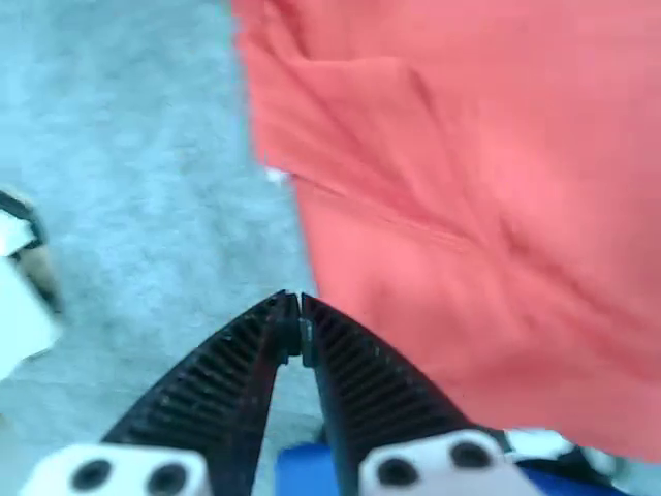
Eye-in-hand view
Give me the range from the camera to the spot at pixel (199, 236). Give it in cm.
19.4 cm

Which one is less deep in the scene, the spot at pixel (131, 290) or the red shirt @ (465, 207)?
the red shirt @ (465, 207)

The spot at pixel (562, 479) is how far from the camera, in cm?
18.8 cm

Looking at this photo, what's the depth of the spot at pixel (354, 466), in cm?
7.8 cm

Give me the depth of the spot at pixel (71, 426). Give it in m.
0.295 m

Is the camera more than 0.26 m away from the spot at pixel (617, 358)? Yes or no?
no

